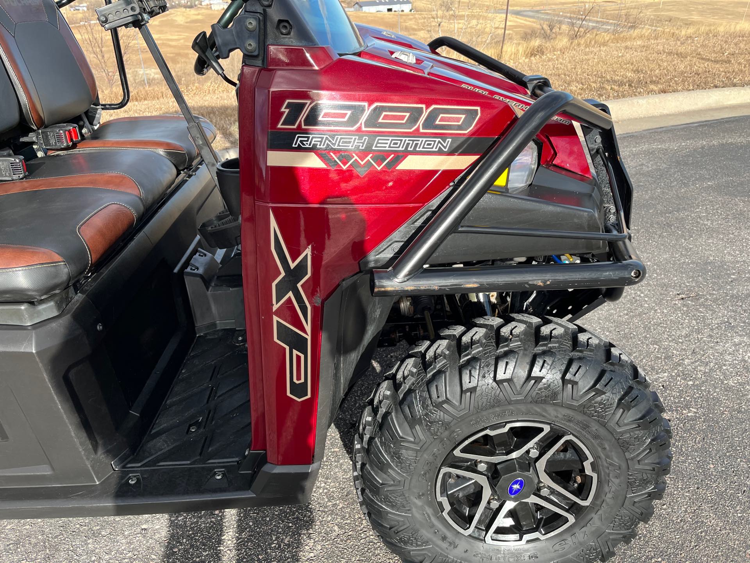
In reality, the red utv body panel at column 347, row 190 is 2.2 ft wide.
In this photo, of the red utv body panel at column 347, row 190 and the black seat belt buckle at column 57, row 137, the more distant one is the black seat belt buckle.
Measured end to end, the black seat belt buckle at column 57, row 137 is approximately 0.5 ft.
Looking at the seat cushion at column 100, row 173 and the headlight housing at column 520, row 170, what sits nearer the lens is the headlight housing.
